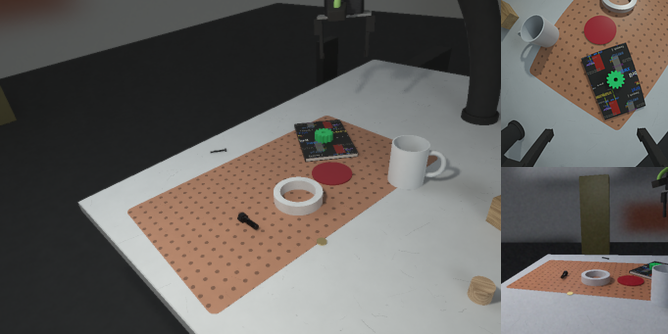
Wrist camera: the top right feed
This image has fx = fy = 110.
Wrist image vertical direction from the tool axis for the gear = Up.
TCP lateral offset to the mug = Left by 7 in.
camera depth of the gear = 11 in.
hand lateral shift for the gear = Right by 2 in.
the book horizontal side vs hand = Right.
vertical error from the gripper axis to the mug, wrist view = Up by 8 in.
the mug depth = 10 in.
